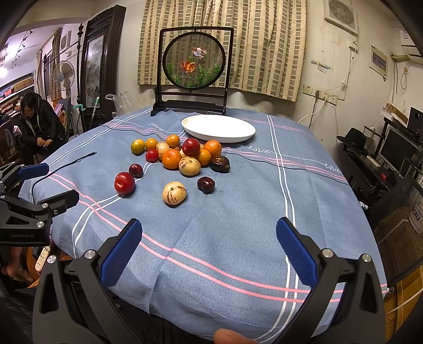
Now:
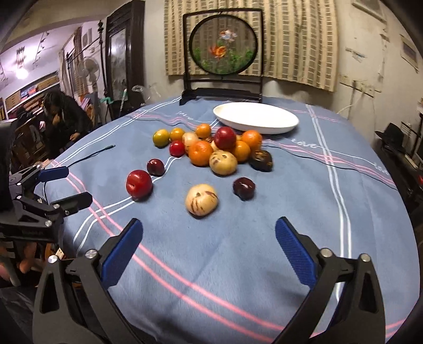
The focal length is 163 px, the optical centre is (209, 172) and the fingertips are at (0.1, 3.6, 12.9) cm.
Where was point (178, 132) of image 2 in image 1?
[152, 142]
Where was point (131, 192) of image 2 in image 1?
[119, 190]
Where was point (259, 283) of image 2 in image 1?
[220, 247]
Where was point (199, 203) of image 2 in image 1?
[173, 195]
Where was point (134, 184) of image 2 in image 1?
[121, 183]
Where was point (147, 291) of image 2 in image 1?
[139, 259]
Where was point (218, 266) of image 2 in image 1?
[190, 236]
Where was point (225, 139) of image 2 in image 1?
[191, 148]
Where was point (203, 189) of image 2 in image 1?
[176, 185]
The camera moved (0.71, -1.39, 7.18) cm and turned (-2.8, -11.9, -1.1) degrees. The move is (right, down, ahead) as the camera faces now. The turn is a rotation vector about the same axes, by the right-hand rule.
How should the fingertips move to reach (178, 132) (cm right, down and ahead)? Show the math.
Same point in image 1: (152, 142)
Lens distortion: too large to triangulate
Depth by eye ≈ 34.5 cm
Right of the camera ≈ -6.8 cm
Down from the camera ≈ -8.9 cm
From the fingertips = (right, down, depth) - fingertips = (-6.8, -8.9, 34.5) - (0.1, 3.6, 12.9) = (-6.9, -12.5, 21.6) cm
If I closed now, would that point be between the fingertips? no
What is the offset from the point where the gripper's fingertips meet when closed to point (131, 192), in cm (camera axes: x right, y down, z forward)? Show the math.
Same point in image 1: (119, 190)
Lens distortion: too large to triangulate
Depth by eye ≈ 21.0 cm
Right of the camera ≈ -11.1 cm
Down from the camera ≈ 2.8 cm
From the fingertips = (right, down, depth) - fingertips = (-11.1, 2.8, 21.0) - (0.1, 3.6, 12.9) = (-11.2, -0.8, 8.1) cm
If I closed now, would that point be between the fingertips? no
